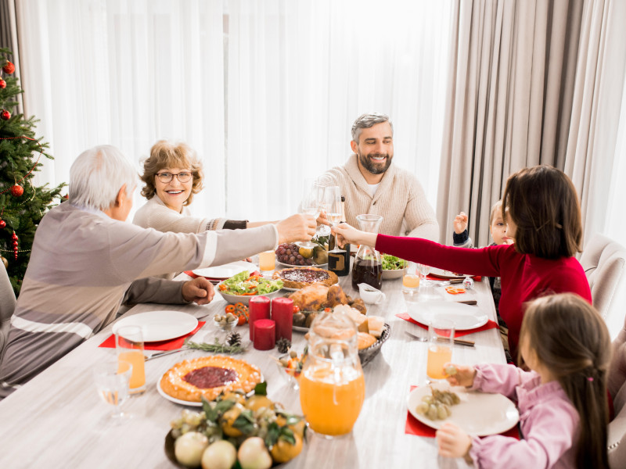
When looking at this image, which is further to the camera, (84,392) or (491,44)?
(491,44)

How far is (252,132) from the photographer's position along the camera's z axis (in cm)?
417

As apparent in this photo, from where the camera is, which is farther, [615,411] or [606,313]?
[606,313]

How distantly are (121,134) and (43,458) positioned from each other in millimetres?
3826

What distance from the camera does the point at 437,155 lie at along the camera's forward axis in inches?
154

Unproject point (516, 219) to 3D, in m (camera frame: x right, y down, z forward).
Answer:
(0.64, -0.05, 1.59)

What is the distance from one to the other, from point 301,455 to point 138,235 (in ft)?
2.91

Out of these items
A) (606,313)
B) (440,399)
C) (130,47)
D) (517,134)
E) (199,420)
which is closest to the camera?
(199,420)

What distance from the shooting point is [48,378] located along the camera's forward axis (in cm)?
126

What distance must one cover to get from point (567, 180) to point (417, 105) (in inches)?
96.7

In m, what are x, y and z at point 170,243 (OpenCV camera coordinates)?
(-0.45, 0.03, 1.59)

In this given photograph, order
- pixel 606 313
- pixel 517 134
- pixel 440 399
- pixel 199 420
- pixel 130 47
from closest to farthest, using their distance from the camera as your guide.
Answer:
1. pixel 199 420
2. pixel 440 399
3. pixel 606 313
4. pixel 517 134
5. pixel 130 47

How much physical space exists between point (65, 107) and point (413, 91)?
299 centimetres

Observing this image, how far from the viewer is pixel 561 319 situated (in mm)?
1041

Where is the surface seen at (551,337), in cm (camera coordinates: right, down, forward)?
(49, 21, 105)

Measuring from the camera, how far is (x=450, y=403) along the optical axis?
1141mm

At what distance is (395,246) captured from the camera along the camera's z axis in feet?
6.60

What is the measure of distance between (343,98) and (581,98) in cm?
167

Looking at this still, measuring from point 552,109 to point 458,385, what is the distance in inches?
113

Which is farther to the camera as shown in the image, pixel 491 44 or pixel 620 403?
pixel 491 44

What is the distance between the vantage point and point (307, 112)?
13.4ft

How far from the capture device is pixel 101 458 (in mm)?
955

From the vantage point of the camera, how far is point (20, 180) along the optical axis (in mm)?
3354
